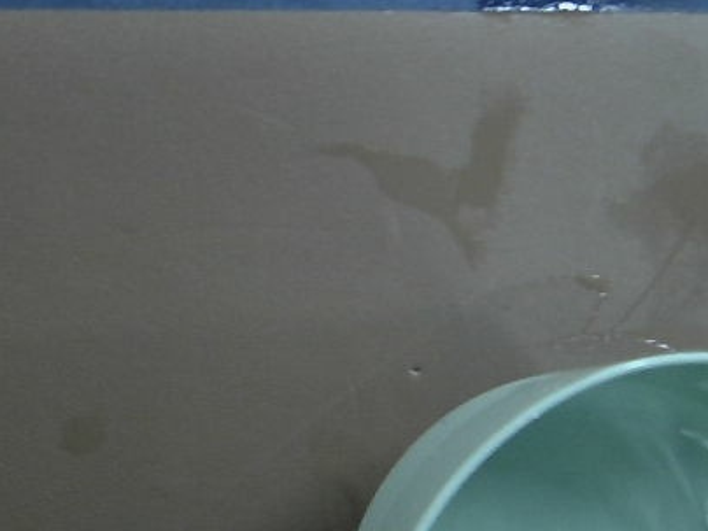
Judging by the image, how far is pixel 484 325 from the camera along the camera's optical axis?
8.19 inches

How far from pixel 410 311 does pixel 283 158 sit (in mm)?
49

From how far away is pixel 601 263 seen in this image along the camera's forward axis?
21.6 centimetres

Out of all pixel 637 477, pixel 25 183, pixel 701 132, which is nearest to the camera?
pixel 25 183

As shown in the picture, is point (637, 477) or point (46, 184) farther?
point (637, 477)

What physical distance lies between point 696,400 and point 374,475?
7.6 cm

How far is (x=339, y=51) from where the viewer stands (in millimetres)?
197

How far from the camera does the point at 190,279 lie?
0.189 m

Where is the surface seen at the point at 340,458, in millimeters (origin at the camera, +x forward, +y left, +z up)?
(199, 3, -46)

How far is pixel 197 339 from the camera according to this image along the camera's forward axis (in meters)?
0.189

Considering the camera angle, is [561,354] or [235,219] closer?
[235,219]

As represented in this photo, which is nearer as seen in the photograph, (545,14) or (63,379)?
(63,379)

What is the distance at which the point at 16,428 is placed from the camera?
0.179 m

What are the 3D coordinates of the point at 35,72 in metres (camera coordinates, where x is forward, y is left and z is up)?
(0.178, 0.072, 0.044)

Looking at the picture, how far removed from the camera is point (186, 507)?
0.621ft

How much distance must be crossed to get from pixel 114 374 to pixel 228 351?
0.027m

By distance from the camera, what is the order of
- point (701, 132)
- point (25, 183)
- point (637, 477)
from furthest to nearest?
point (701, 132) > point (637, 477) > point (25, 183)

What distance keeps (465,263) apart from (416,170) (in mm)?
26

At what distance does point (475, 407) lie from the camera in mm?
184

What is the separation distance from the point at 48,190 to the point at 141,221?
0.022 metres

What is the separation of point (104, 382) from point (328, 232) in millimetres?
63

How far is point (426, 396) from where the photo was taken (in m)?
0.204

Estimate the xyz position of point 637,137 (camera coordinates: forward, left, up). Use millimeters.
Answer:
(218, -74, 34)
